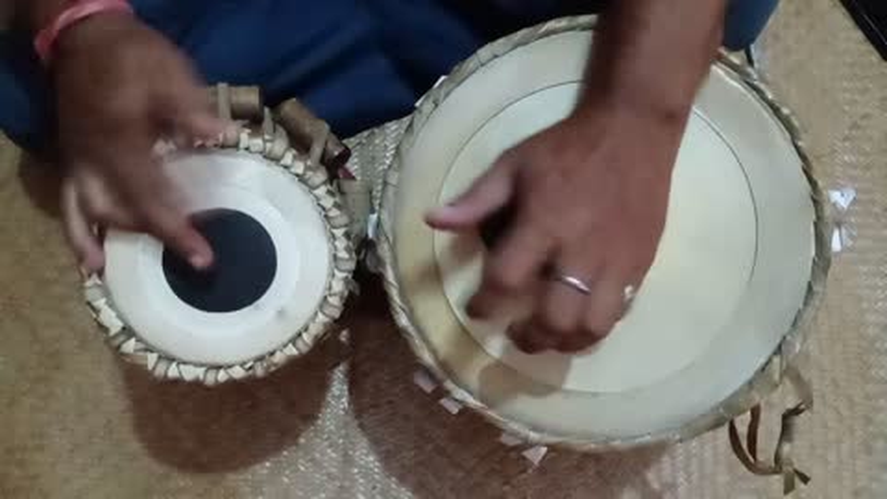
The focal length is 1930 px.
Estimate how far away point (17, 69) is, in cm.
115.4
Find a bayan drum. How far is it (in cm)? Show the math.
Pixel: (680, 300)
Endpoints: (385, 189), (810, 311)
Size in pixels = √((810 − 385)² + (311 − 189)²) = 442 px
True size ≈ 24.0 cm
Depth = focal length × true size ÷ size in pixels = 1930 × 24.0 ÷ 442 = 104.8 cm
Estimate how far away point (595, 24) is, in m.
1.046
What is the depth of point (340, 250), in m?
1.078
